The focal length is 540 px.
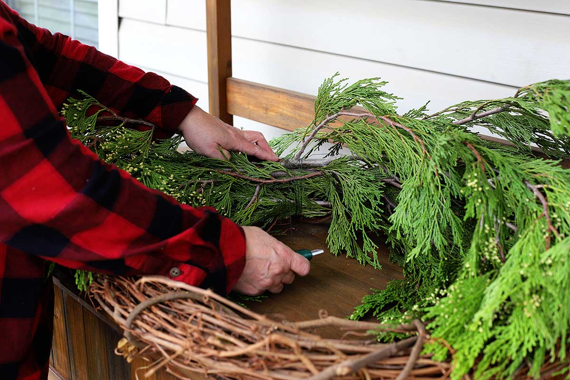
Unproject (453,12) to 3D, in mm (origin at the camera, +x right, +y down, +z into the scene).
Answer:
(435, -457, 1393)

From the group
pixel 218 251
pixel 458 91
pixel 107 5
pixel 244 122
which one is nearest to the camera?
pixel 218 251

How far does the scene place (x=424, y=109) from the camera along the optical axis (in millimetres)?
1020

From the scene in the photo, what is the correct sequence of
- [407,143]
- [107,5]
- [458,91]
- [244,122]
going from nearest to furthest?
[407,143], [458,91], [244,122], [107,5]

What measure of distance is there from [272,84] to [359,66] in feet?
1.38

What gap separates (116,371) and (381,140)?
0.57 meters

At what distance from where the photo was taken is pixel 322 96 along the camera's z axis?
3.41 feet

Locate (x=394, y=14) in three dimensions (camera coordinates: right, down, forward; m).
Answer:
(0.31, -0.49, 1.52)

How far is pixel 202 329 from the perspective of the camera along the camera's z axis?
0.61 meters

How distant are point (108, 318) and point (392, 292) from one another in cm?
41

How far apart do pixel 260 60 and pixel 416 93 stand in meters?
0.69

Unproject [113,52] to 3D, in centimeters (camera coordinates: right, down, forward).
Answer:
(-87, -69, 273)

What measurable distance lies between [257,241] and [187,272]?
12cm

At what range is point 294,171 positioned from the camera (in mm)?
1026

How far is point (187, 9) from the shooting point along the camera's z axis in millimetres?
2230

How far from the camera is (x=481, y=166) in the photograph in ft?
2.23

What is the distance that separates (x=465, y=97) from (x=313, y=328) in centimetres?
94

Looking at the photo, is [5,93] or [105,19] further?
[105,19]

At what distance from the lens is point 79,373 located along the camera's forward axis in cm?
97

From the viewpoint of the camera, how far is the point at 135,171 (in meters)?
0.88

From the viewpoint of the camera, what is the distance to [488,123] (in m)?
0.95

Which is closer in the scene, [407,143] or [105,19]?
[407,143]
